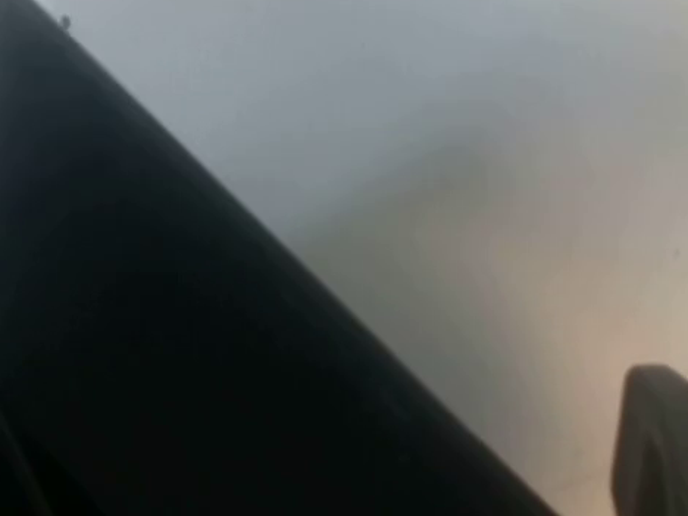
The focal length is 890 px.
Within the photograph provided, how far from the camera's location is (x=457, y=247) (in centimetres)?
22.4

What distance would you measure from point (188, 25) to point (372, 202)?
7.9 centimetres

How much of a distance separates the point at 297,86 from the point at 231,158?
29mm

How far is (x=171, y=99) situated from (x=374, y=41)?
6.5 centimetres

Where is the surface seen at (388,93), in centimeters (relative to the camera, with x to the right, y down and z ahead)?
(1.2, -4.4, 24.2)

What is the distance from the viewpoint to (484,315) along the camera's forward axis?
0.717 ft

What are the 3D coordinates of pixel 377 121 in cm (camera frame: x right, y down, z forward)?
(0.9, -3.7, 24.3)

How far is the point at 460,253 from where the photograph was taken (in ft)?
0.732

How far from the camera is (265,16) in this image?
256 millimetres

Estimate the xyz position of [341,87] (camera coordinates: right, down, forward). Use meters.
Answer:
(-0.001, -0.047, 0.247)

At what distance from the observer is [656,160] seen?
20.8 cm

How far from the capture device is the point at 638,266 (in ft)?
0.684

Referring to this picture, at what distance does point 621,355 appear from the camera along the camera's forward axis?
0.209m

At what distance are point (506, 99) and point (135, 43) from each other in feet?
0.374

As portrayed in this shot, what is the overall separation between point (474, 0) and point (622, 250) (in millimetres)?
76

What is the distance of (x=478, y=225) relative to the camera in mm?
223

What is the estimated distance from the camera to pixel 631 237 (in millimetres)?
209

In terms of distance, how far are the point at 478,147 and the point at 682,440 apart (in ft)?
0.473
